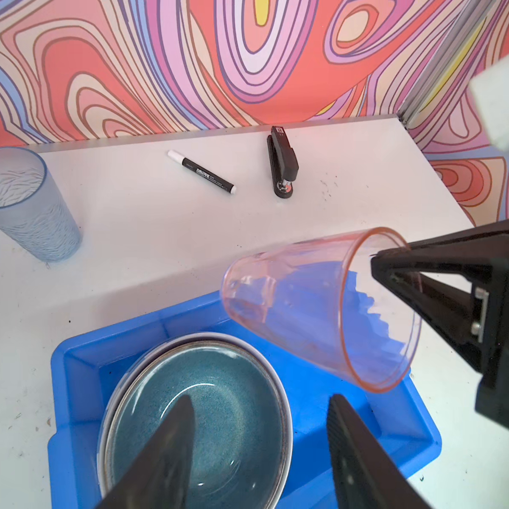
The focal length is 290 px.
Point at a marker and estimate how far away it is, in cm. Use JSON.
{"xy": [202, 171], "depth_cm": 52.9}
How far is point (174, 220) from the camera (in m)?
0.488
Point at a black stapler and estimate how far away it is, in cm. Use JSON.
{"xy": [281, 162], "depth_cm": 52.3}
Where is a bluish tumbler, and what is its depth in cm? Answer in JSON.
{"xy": [23, 208], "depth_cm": 31.1}
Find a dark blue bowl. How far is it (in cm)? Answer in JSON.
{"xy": [218, 378], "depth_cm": 29.7}
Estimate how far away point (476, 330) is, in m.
0.150
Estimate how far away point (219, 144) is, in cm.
58.7
